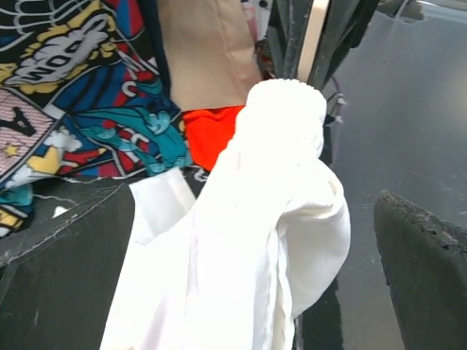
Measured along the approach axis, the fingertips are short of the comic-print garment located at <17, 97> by 26.2 cm.
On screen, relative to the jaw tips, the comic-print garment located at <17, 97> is higher.
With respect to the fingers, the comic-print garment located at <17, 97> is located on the left.
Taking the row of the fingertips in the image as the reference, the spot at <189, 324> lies below it.
